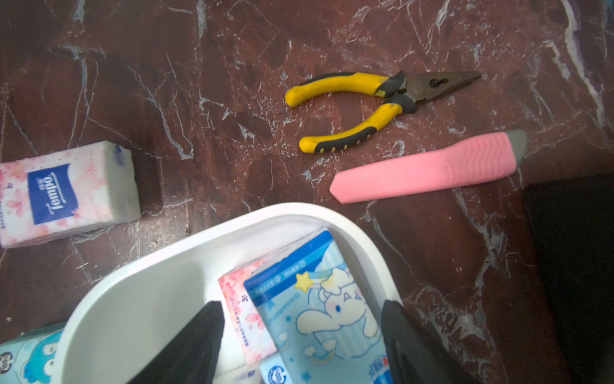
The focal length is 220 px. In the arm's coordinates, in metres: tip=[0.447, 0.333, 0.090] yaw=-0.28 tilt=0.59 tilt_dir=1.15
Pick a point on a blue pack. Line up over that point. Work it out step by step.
Blue pack: pixel (319, 308)
Where the gripper would land: (300, 300)
Offset right in the image ≈ 0.010 m
Offset up in the image ≈ -0.005 m
Image right, in the arm's axes = (cos(yaw), sin(yaw)) = (cos(-0.28), sin(-0.28)) = (0.961, -0.276)
Image up, in the arm's axes = (-sin(yaw), cos(yaw)) = (0.276, 0.961)
Move = offset right × image right + offset up × image up = 0.010 × (0.961, -0.276) + (-0.005) × (0.276, 0.961) = (0.008, -0.008) m
Goal = tip + move = (0.447, 0.333) + (0.008, -0.008) = (0.455, 0.325) m
Length of the move = √(0.008² + (-0.008)²) = 0.011 m
Lined up already (within 0.02 m)? 0.011 < 0.02, so yes
